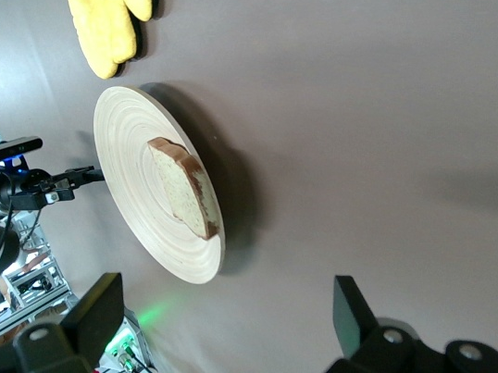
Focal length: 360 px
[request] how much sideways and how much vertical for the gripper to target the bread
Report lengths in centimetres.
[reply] 5.9 cm to the left and 0.6 cm up to line up with the bread.
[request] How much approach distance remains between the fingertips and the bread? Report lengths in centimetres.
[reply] Something like 21.1 cm.
